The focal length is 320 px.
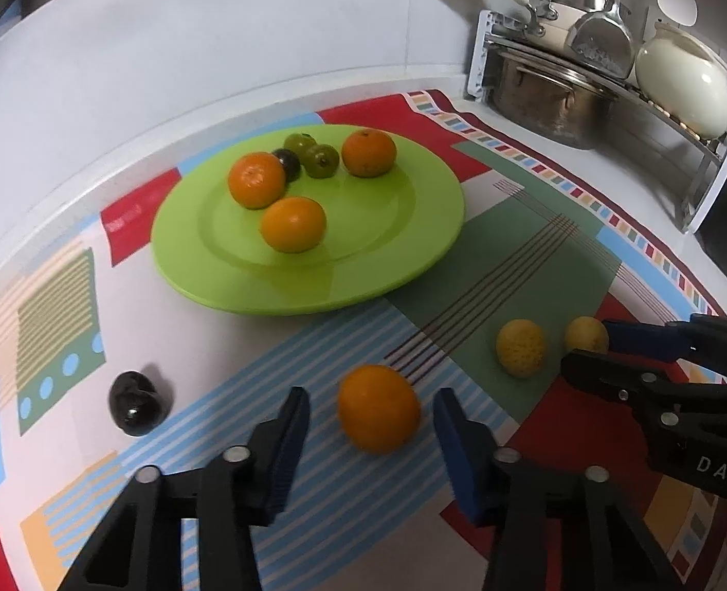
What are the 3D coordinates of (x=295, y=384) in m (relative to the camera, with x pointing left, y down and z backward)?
(0.031, 0.040, -0.137)

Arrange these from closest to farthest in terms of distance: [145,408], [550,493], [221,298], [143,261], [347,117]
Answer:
[550,493] < [145,408] < [221,298] < [143,261] < [347,117]

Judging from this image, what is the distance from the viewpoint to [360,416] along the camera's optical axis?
0.105 m

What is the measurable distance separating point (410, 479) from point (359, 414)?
38 mm

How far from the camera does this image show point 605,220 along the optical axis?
0.233 meters

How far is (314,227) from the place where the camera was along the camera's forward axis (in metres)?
0.169

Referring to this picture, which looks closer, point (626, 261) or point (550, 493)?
point (550, 493)

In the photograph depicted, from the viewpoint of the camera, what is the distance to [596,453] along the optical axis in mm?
110

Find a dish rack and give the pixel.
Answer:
[673, 123]

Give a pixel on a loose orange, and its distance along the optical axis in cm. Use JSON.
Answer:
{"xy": [379, 407], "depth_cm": 10.6}

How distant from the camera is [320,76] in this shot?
292 millimetres

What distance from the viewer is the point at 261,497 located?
62 mm

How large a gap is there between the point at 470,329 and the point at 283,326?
0.316ft

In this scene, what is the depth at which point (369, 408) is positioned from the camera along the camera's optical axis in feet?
0.347

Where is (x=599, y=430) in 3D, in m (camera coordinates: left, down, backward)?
(-0.121, 0.068, -0.117)

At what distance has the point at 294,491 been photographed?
0.107 metres

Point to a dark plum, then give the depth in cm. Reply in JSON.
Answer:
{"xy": [134, 402], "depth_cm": 10.5}

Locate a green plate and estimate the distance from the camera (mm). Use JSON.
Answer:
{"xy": [386, 268], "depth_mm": 159}

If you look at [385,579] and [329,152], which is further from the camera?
[329,152]

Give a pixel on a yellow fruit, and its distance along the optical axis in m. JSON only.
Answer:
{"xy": [586, 333], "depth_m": 0.127}

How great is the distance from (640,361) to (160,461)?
26.8 centimetres

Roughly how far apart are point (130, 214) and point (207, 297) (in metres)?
0.160
